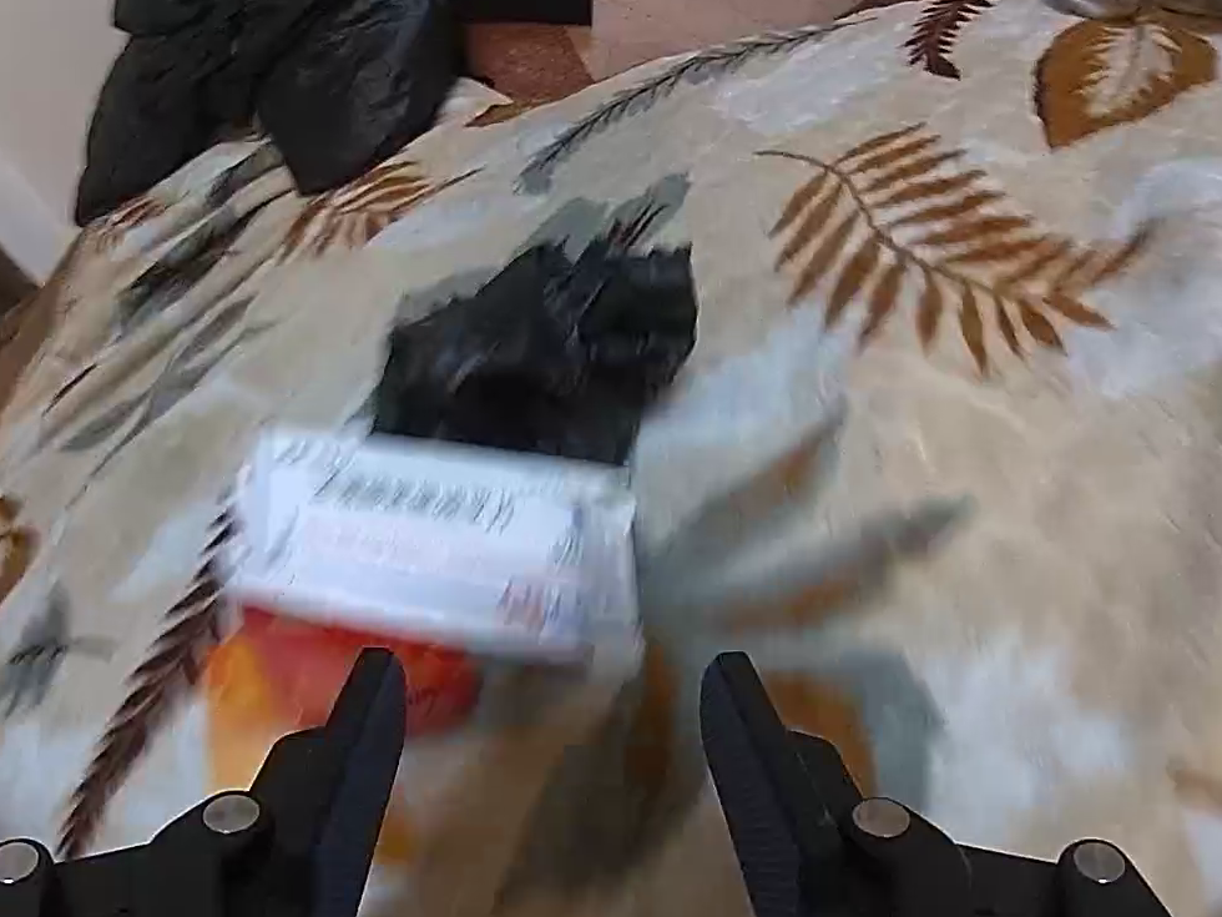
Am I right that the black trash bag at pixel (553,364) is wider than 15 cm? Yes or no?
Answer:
no
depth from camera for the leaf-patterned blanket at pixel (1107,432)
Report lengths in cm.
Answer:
18.2 cm or so.
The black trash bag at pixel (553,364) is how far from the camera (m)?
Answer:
Close to 0.190 m.
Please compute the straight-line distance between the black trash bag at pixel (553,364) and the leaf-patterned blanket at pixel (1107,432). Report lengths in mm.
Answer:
roughly 164 mm
